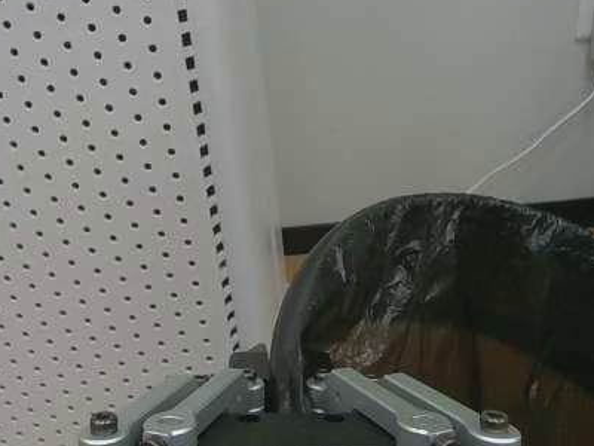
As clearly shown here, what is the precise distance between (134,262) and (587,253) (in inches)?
10.56

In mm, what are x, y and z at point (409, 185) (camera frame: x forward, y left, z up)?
(1089, -203, 69)

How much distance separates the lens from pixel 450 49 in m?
0.996

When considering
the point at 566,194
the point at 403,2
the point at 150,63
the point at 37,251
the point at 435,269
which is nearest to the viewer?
the point at 435,269

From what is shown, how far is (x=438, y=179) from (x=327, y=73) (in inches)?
11.16

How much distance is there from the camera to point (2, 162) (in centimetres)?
36.0

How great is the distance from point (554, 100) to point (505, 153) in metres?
0.117

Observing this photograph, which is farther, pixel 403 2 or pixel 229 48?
pixel 403 2

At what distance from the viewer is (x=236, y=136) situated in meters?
0.383

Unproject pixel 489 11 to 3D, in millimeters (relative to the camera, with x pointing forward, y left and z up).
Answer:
(972, -310, 343)

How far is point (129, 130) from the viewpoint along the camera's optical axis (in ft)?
1.159

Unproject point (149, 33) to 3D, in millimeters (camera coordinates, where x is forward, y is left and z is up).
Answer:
(331, 86, 110)

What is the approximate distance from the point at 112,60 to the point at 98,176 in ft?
0.243

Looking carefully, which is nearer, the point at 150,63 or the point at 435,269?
the point at 435,269

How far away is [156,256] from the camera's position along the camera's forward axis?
1.272ft

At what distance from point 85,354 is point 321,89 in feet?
2.322

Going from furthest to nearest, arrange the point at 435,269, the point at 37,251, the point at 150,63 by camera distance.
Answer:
1. the point at 37,251
2. the point at 150,63
3. the point at 435,269

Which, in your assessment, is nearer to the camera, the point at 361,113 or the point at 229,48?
the point at 229,48

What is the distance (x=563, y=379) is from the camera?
0.987ft

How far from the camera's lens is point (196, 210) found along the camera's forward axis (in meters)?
0.375

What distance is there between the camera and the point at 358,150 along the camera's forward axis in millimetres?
1062

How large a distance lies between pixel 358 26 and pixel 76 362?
74.7 centimetres

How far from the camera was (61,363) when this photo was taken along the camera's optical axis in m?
0.422
